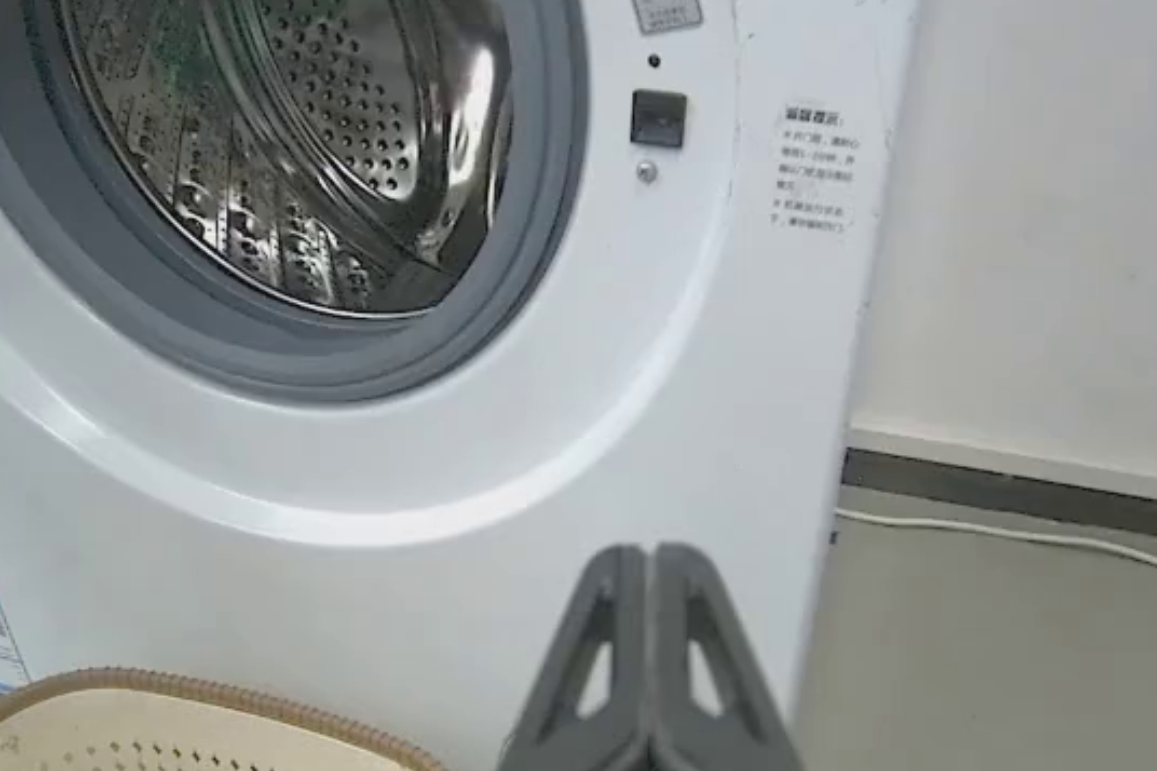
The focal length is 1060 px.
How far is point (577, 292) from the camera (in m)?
0.486
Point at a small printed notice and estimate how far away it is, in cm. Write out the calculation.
Pixel: (817, 139)
Opposite edges: (810, 232), (823, 105)
Size in the image = sqrt((823 - 810)^2 + (232 - 105)^2) = 128 px
True size ≈ 4.7 cm
Distance = focal length * true size / size in the image = 1060 * 4.7 / 128 = 38.9 cm
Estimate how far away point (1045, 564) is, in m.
1.002
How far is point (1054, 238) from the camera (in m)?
0.912
